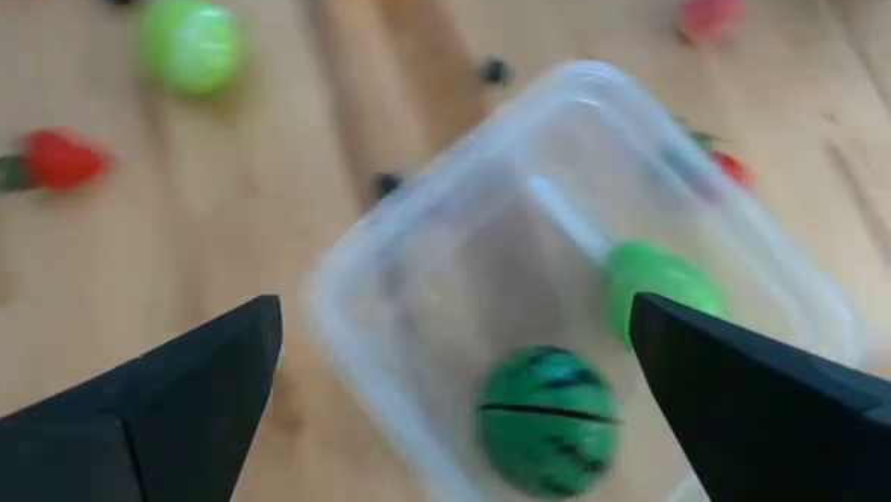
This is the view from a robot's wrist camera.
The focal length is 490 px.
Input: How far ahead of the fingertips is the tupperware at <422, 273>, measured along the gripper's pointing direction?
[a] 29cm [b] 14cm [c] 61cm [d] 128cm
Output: b
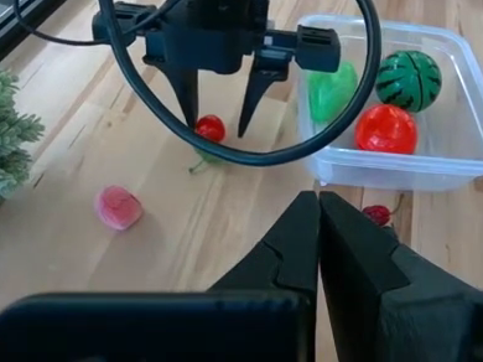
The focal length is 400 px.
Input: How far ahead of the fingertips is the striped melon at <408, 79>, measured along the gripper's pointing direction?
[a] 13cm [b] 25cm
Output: b
